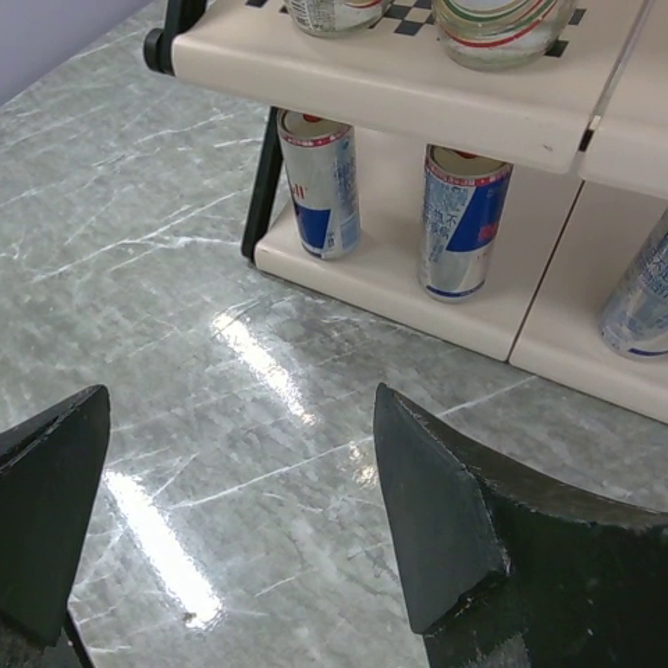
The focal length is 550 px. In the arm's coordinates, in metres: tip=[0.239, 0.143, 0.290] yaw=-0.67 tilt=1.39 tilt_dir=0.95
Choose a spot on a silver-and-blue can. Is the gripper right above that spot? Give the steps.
Silver-and-blue can: pixel (465, 184)
Going straight down, the gripper lands at: (341, 547)
Gap right in the picture ≈ 0.100 m
Gap up in the picture ≈ 0.179 m
Picture right, in the arm's axes = (cos(yaw), sin(yaw)) = (cos(-0.67), sin(-0.67)) = (0.784, -0.621)
Picture up, in the arm's axes = (-sin(yaw), cos(yaw)) = (0.621, 0.784)
Move = gap right × picture right + gap up × picture up = 0.100 × (0.784, -0.621) + 0.179 × (0.621, 0.784) = (0.190, 0.078) m
New position = tip + move = (0.239, 0.143) + (0.190, 0.078) = (0.429, 0.221) m
Length of the move = √(0.190² + 0.078²) = 0.205 m
Lined up (within 0.02 m)? 0.205 ≥ 0.02, so no
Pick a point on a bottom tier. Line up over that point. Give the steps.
Bottom tier: pixel (376, 279)
Going straight down, the gripper lands at: (341, 547)
Gap right in the picture ≈ 0.044 m
Gap up in the picture ≈ 0.205 m
Picture right, in the arm's axes = (cos(yaw), sin(yaw)) = (cos(-0.67), sin(-0.67)) = (0.784, -0.621)
Picture up, in the arm's axes = (-sin(yaw), cos(yaw)) = (0.621, 0.784)
Move = gap right × picture right + gap up × picture up = 0.044 × (0.784, -0.621) + 0.205 × (0.621, 0.784) = (0.162, 0.133) m
New position = tip + move = (0.239, 0.143) + (0.162, 0.133) = (0.401, 0.276) m
Length of the move = √(0.162² + 0.133²) = 0.210 m
Already lined up (within 0.02 m)? 0.210 ≥ 0.02, so no
